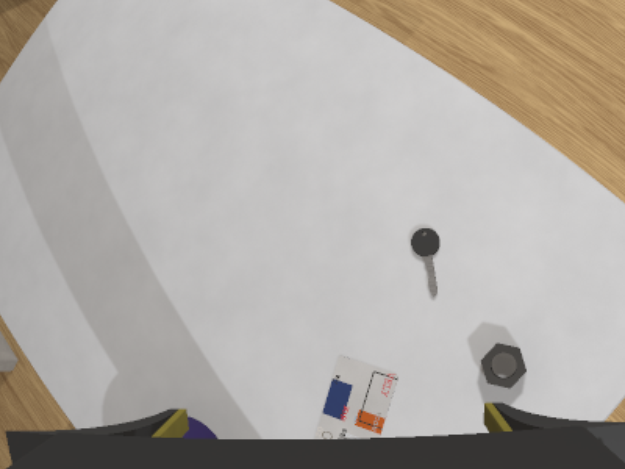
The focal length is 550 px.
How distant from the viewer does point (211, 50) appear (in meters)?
0.569

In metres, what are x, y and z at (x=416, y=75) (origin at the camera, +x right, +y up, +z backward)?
(0.091, 0.145, -0.479)

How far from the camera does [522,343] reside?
1.329ft

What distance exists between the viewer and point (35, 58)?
0.690m

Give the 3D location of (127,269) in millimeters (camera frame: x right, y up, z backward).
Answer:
(-194, -33, -556)

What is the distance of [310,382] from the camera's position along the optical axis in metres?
0.463

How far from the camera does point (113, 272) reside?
562 mm

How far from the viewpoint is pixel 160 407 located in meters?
0.514

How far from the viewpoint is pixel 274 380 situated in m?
0.475

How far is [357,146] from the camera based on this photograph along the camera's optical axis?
487 mm

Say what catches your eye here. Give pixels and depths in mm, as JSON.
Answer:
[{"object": "nut", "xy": [497, 379], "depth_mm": 391}, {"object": "key", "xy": [427, 250], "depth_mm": 443}, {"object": "card", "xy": [357, 400], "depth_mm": 444}]
